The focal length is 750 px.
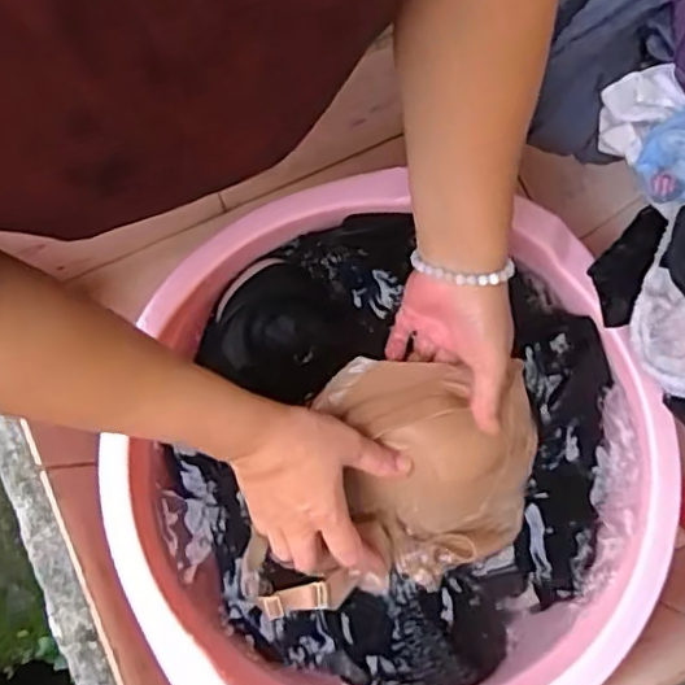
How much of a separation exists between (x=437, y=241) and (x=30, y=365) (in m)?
0.255

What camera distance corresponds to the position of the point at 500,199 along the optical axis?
457mm

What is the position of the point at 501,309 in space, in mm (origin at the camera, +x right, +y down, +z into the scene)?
(103, -25, 506)

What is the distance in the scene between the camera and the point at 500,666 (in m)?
0.556

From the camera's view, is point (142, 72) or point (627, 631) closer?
point (142, 72)

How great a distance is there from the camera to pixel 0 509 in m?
1.280

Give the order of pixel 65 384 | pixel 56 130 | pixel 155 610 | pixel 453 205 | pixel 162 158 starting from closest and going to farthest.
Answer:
pixel 56 130
pixel 162 158
pixel 65 384
pixel 453 205
pixel 155 610

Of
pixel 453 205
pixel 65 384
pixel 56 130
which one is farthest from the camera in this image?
pixel 453 205

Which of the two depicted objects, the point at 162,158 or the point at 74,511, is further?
the point at 74,511

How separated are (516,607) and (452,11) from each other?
412 mm

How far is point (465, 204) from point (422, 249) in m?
0.047

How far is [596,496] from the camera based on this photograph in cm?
56.9

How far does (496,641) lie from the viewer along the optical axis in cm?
56.4

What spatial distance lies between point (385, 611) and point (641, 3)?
1.495 ft

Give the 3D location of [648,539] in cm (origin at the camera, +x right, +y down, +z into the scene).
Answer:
(21.1, 13.4, 55.3)

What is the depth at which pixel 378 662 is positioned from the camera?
1.801 feet

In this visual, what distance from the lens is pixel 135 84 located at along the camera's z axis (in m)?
0.275

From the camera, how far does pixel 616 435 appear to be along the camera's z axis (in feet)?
1.861

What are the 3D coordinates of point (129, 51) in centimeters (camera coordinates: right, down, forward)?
(-7.9, -10.7, 26.1)

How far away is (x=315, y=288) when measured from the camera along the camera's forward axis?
1.880ft

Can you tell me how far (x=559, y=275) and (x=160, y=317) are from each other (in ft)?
0.962

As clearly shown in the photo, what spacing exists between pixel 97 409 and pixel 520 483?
32.0 cm

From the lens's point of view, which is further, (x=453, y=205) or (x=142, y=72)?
(x=453, y=205)
